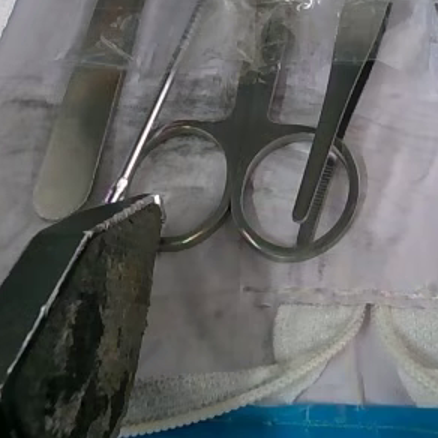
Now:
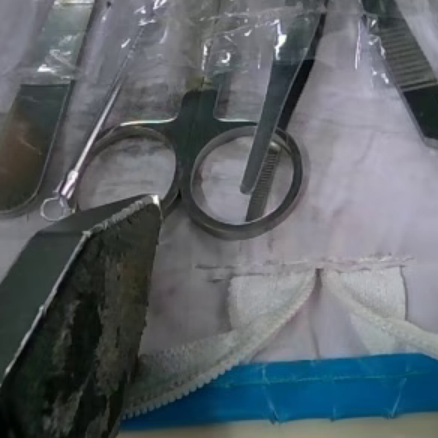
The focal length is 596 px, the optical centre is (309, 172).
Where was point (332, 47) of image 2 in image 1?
[401, 39]
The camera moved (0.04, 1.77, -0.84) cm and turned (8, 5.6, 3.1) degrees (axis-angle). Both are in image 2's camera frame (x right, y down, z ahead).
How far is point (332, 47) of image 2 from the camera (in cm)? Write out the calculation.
Match in image 1: (401, 39)
Lens distortion: small
Corrected for the turn = (401, 39) rotated by (-8, -5.6, -3.1) degrees = (336, 122)
Parallax in y = 122 − 47 = 75 px
Pixels from centre = 122 − 172 = -50 px
Depth = (focal length × move down − pixels from centre × move ahead) ÷ parallax = (596 × 1.77 − (-50) × (-0.84)) ÷ 75 = (1054.92 − 42) ÷ 75 = 1012.92 ÷ 75 = 13.5 cm
